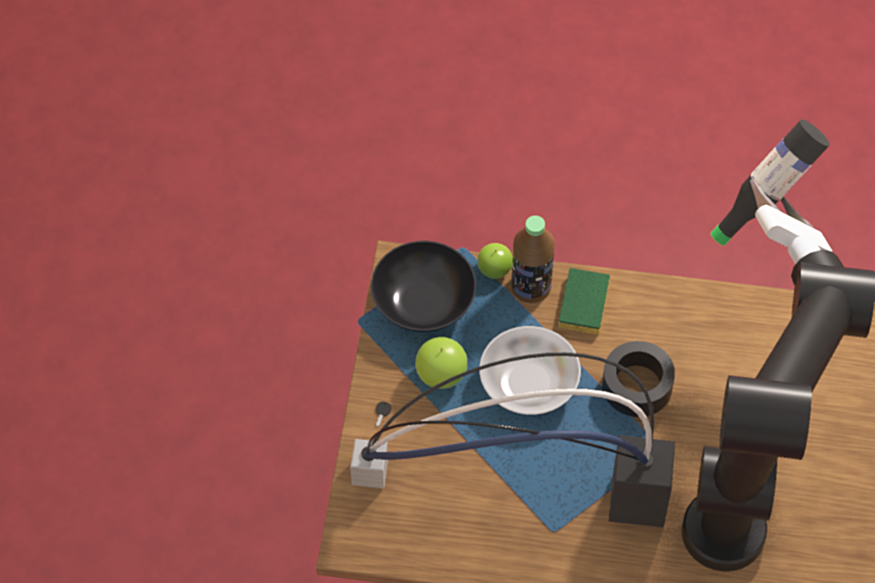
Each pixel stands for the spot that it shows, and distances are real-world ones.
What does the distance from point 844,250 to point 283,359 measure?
3.905ft

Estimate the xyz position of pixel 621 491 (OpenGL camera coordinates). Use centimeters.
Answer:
(28.0, -30.5, -329.4)

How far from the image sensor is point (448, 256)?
3605mm

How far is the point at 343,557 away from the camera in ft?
11.032

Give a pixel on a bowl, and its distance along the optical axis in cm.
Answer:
(530, 369), 353.0 cm

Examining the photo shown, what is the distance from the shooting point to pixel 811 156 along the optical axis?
329.9 cm

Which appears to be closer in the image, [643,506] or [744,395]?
[744,395]

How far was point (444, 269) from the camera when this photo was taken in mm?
3615

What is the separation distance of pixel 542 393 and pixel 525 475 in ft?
0.939

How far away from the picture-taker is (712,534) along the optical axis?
3316 mm

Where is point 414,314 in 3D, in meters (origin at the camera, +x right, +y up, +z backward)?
(-0.039, -0.039, -3.584)

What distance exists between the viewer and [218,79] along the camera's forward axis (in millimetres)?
4748

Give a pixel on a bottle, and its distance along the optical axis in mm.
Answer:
[774,176], 3318 mm

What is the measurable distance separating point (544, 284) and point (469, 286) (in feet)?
0.406

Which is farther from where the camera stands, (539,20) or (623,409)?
(539,20)

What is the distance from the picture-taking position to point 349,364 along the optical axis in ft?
14.343

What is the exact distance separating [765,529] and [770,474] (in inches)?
7.68

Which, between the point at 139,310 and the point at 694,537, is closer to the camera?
the point at 694,537

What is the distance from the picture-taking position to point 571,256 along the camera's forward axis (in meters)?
4.506
